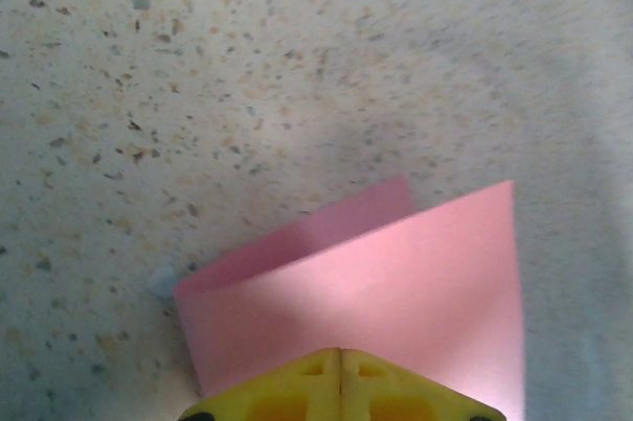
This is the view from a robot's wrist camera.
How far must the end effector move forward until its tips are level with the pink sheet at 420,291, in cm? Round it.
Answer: About 2cm.
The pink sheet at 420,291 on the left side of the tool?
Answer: No.
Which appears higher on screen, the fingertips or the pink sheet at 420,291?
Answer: The pink sheet at 420,291.
